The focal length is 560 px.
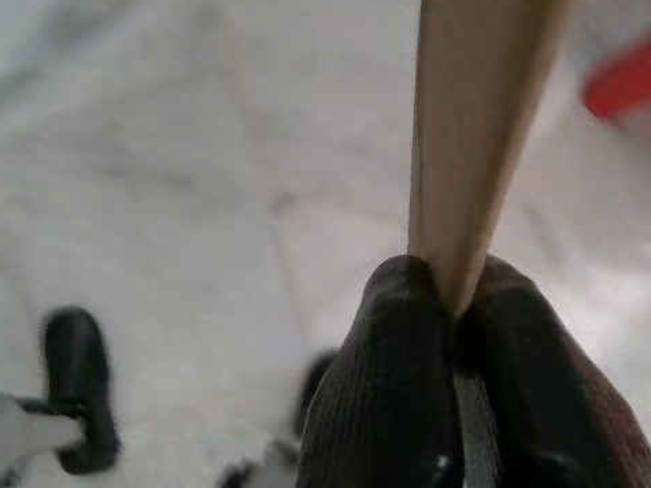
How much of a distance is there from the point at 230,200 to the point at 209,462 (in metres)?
0.311

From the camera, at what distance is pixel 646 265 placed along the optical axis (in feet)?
2.150

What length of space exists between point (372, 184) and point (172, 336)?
30.1cm

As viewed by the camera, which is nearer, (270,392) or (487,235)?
(487,235)

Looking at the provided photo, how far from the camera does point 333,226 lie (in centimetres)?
67.6

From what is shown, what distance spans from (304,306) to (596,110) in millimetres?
440

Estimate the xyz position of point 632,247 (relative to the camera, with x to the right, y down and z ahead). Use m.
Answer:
(0.375, 0.004, 0.658)

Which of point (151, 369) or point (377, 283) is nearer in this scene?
point (377, 283)

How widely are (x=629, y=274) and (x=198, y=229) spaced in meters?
0.528

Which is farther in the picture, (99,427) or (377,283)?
(99,427)

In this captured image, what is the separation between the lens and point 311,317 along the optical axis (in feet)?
2.187

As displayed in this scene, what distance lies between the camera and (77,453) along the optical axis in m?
0.648

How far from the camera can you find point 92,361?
2.127 feet

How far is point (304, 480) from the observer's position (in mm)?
61

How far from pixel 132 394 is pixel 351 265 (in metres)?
0.300

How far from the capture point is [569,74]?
696 millimetres

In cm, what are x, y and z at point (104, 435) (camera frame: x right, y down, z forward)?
(-25.4, 22.0, 64.6)

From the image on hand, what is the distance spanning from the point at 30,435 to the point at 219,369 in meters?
0.203

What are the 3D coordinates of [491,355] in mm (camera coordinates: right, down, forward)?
(20, 13, 66)

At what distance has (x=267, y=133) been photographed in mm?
693

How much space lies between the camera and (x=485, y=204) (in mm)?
64
